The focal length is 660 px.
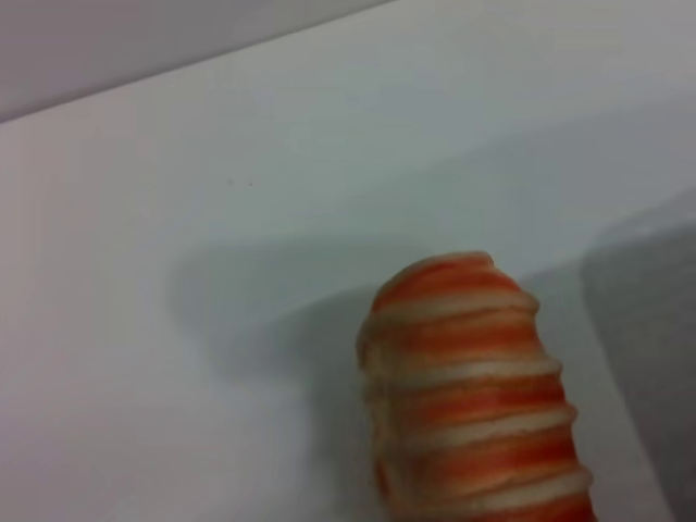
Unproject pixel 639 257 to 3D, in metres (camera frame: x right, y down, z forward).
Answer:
(0.119, -0.003, 0.265)

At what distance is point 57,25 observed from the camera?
26.5cm

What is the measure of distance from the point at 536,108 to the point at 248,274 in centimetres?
14.7

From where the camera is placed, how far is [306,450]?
234 mm

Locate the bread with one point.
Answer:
(469, 382)

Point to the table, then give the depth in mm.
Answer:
(163, 218), 270 mm

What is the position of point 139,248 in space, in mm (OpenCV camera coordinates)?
(-80, -6, 265)

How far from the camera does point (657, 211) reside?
0.27m

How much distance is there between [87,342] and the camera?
0.817 ft

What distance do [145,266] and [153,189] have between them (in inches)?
1.38

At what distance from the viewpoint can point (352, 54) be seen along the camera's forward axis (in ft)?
1.00

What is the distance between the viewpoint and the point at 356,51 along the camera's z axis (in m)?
0.31

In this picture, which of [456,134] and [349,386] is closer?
[349,386]

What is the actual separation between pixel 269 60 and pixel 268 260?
0.10 meters

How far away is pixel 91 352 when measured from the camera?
0.25m

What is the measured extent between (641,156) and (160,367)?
0.21 meters

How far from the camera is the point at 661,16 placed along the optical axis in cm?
31.7

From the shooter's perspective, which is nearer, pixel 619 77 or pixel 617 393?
pixel 617 393
